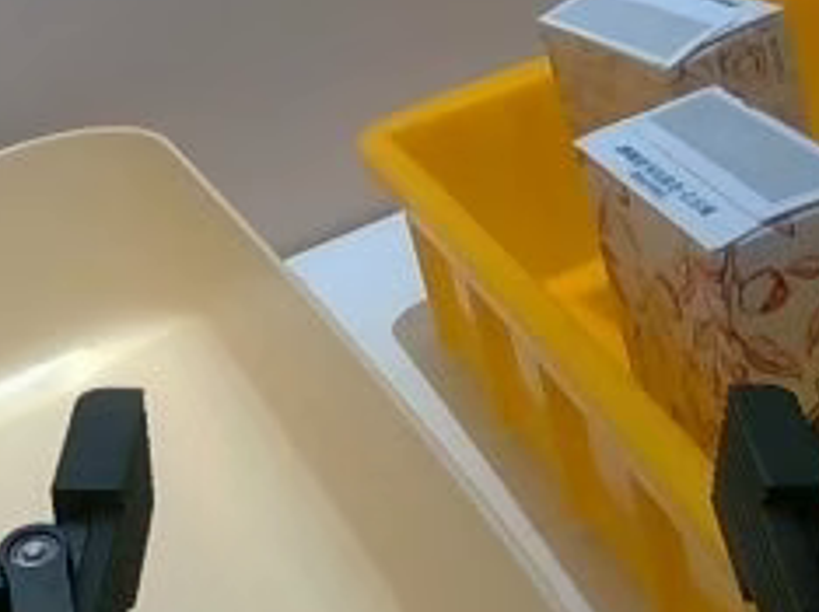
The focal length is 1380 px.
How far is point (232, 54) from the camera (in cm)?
48.6
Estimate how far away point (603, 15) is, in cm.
35.9
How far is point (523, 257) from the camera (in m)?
0.434
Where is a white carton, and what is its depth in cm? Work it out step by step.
Location: (638, 43)
Edge pixels: (552, 56), (790, 45)
Span in the image = sqrt((790 - 552)^2 + (56 - 45)^2) = 238 px
Physical span ≈ 6.4 cm
Distance = focal length * physical span / span in the image = 1380 * 6.4 / 238 = 37.1 cm
